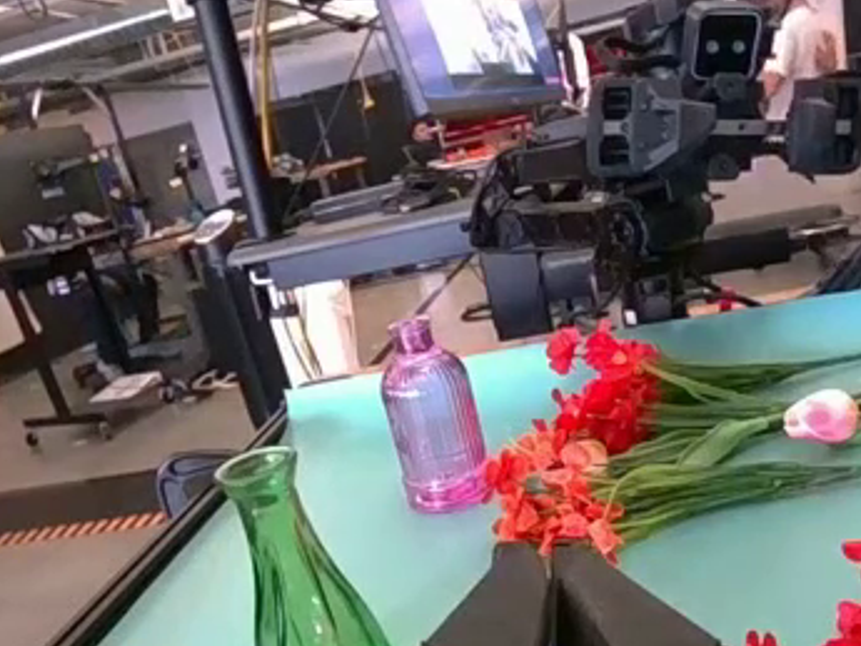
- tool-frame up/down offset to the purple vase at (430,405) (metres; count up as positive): -0.108
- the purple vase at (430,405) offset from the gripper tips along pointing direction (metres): 0.413
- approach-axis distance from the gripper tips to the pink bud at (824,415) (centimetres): 36.7
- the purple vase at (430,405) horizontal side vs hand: left
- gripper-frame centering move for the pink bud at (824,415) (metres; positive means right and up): [+0.201, -0.099]
